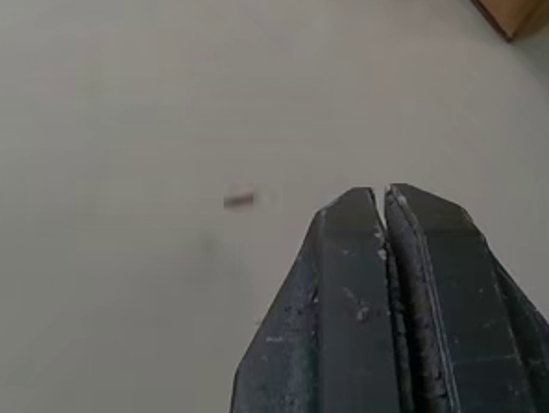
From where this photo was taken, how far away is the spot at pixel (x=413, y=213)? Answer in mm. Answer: roughly 79 mm
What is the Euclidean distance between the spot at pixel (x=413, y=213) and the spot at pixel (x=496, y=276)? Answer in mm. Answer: roughly 12 mm
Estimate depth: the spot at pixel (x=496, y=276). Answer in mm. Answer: roughly 71 mm
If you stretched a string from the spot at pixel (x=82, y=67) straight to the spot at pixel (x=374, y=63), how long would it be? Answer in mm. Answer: roughly 58 mm
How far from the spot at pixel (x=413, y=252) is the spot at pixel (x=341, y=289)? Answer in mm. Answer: roughly 9 mm
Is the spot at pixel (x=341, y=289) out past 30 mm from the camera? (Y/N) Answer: Y
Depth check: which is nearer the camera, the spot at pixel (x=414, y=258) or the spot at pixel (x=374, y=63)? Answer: the spot at pixel (x=414, y=258)
